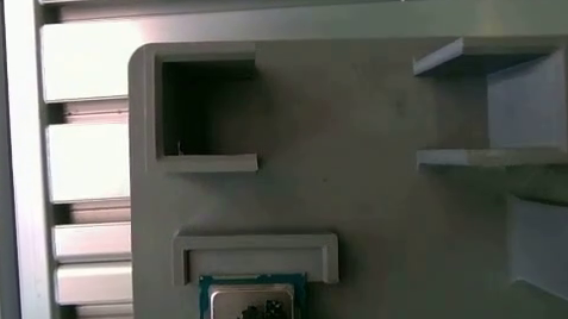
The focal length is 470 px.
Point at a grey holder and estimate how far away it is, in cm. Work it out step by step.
Pixel: (528, 77)
Edges: (492, 39), (497, 165)
Apparent size = √((497 - 492)² + (165 - 39)²) = 126 px
Real size ≈ 3.7 cm
Depth = focal length × real size / apparent size = 470 × 3.7 / 126 = 13.8 cm
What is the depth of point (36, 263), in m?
0.186
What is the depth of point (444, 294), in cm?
17.6
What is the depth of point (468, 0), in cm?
18.3
